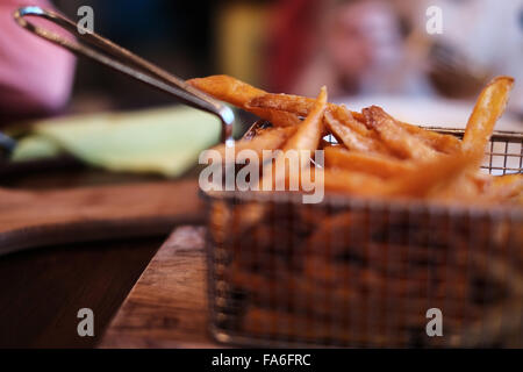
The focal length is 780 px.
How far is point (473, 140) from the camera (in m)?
0.27
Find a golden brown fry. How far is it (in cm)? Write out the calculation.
Location: (306, 108)
Edge pixels: (252, 98), (363, 120)
Apparent size = √((363 - 252)² + (120 - 98)²) = 113 px
Physical size ≈ 3.9 cm
Depth = focal length × physical size / apparent size = 780 × 3.9 / 113 = 26.9 cm
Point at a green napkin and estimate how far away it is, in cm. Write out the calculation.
Location: (127, 138)
Edge pixels: (20, 143), (217, 136)
Apparent size = √((217 - 20)² + (143 - 136)²) = 197 px
Physical size ≈ 12.2 cm
Depth = focal length × physical size / apparent size = 780 × 12.2 / 197 = 48.3 cm
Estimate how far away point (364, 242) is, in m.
0.23
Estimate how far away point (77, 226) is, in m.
0.33
